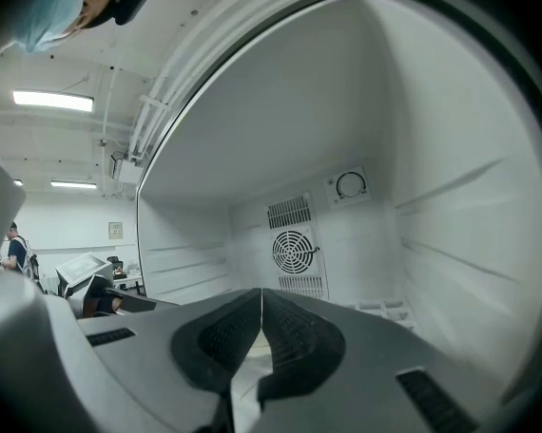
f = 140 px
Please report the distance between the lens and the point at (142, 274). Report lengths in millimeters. 185
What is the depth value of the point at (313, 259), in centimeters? 23.7
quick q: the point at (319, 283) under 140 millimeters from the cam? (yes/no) no
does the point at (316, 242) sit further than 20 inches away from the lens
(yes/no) no
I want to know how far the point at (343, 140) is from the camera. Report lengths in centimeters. 15.5
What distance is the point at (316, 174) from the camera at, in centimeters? 23.9
